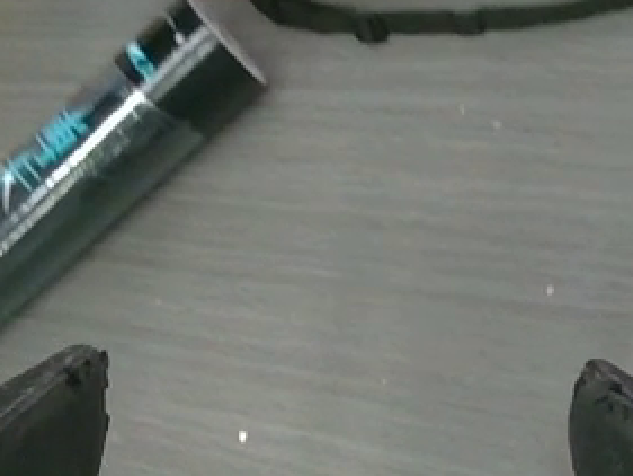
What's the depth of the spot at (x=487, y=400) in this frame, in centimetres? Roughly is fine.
~41 centimetres
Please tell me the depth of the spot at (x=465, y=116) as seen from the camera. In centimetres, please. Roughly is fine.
~45 centimetres
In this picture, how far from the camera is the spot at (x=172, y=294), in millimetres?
~499 millimetres
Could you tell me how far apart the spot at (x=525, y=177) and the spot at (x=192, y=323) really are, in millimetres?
~196 millimetres
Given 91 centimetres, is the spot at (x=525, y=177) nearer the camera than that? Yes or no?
yes
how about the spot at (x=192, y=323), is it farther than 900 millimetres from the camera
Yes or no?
no
